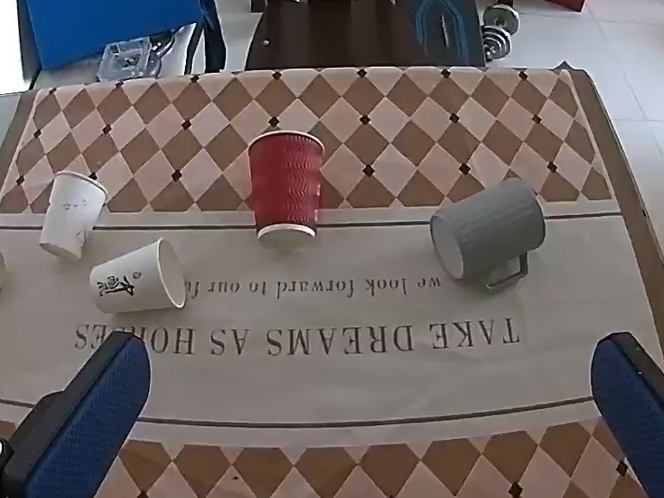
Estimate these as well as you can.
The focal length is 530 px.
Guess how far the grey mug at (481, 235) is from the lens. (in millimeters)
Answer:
532
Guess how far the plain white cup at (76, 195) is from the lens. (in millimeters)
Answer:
554
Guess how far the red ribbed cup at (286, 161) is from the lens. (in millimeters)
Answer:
574
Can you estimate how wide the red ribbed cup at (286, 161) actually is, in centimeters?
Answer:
7.5
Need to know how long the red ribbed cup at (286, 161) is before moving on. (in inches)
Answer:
5.1
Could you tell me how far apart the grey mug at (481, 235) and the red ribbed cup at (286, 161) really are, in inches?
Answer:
8.8
